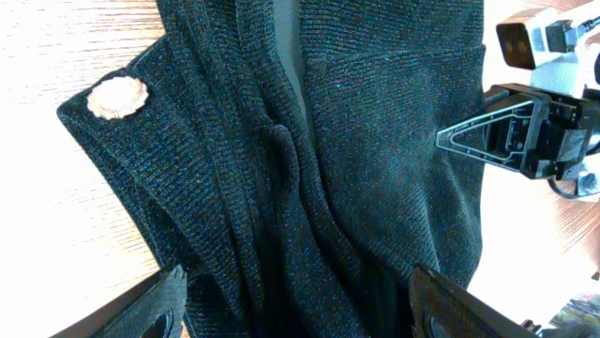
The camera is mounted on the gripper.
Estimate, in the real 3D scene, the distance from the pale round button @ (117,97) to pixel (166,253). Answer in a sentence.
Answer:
Taking depth into account, the pale round button @ (117,97) and pixel (166,253) are 0.082 meters apart.
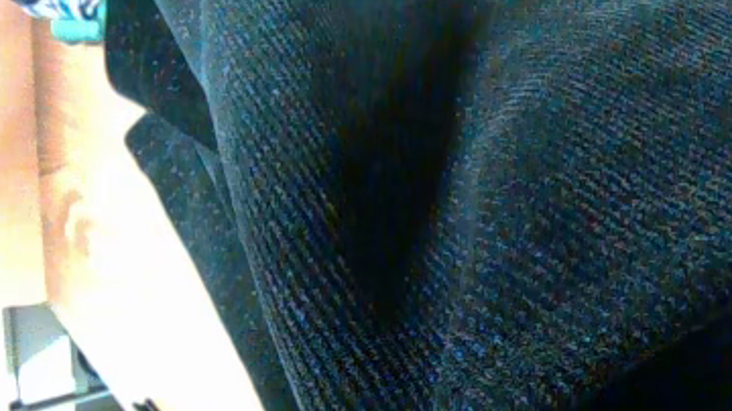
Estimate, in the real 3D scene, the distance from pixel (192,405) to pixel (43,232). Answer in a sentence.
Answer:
Taking depth into account, pixel (192,405) and pixel (43,232) are 0.499 meters apart.
